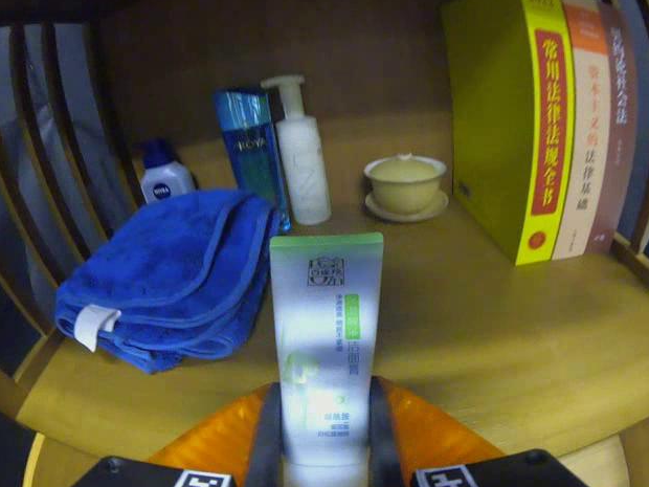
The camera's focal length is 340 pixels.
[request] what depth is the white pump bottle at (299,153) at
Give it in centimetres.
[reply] It's about 33.5 cm away.
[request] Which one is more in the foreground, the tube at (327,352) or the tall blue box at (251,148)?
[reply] The tube is the nearer one.
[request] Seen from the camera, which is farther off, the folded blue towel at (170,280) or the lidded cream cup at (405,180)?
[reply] The lidded cream cup is more distant.
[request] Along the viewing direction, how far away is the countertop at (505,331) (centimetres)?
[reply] 20.1 cm or so.
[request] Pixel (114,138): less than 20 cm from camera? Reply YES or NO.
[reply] NO.
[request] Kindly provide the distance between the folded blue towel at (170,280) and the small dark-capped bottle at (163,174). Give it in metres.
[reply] Somewhere around 0.198 m.
